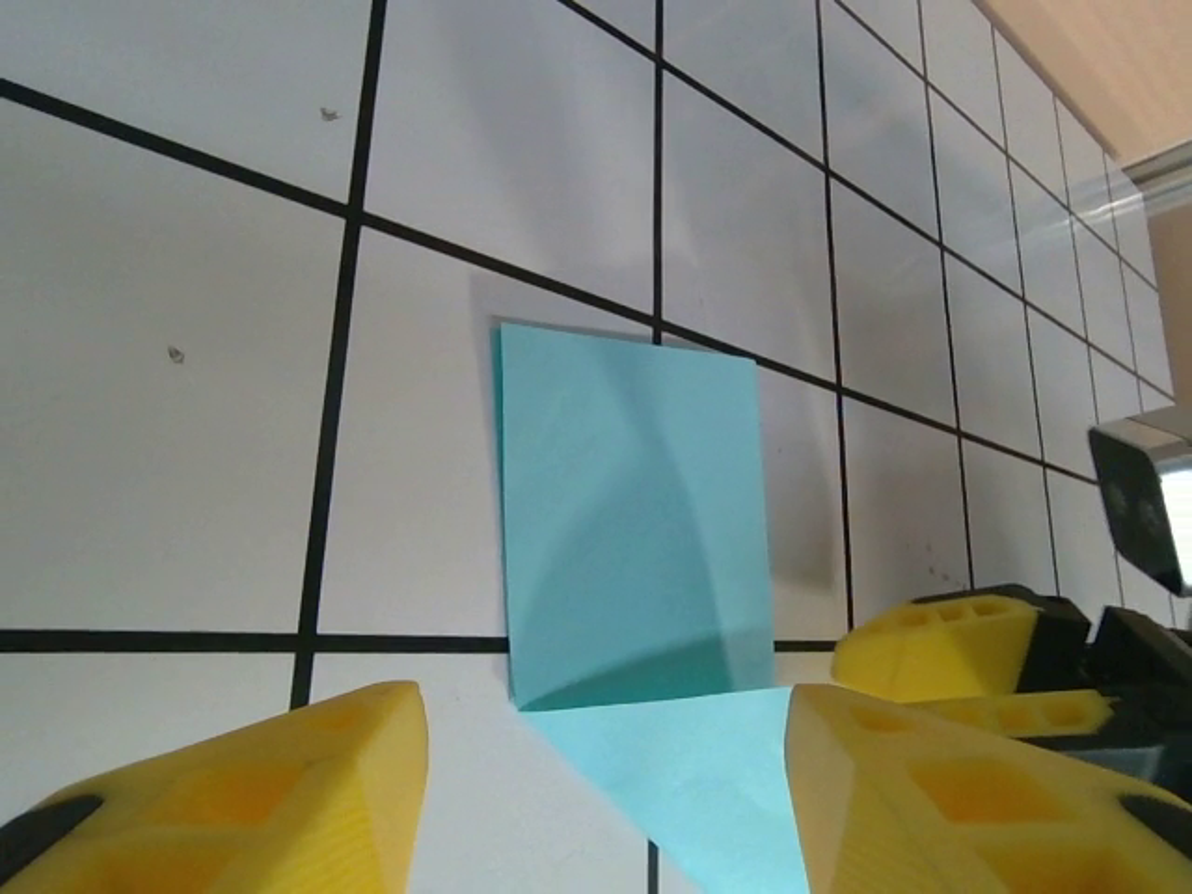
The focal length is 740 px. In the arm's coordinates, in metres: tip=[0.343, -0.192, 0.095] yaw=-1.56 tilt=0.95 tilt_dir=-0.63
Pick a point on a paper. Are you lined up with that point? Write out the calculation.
Paper: at (639, 609)
Going straight down, the gripper lands at: (345, 684)
Gap right in the picture ≈ 0.084 m
Gap up in the picture ≈ 0.018 m
Picture right, in the arm's axes = (cos(yaw), sin(yaw)) = (cos(-1.56), sin(-1.56)) = (0.011, -1.000)
Picture up, in the arm's axes = (-sin(yaw), cos(yaw)) = (1.000, 0.011)
Move = gap right × picture right + gap up × picture up = 0.084 × (0.011, -1.000) + 0.018 × (1.000, 0.011) = (0.019, -0.084) m
Target = tip + move = (0.343, -0.192) + (0.019, -0.084) = (0.362, -0.276) m
Length of the move = √(0.019² + (-0.084)²) = 0.086 m
Lined up (within 0.02 m)? 0.086 ≥ 0.02, so no
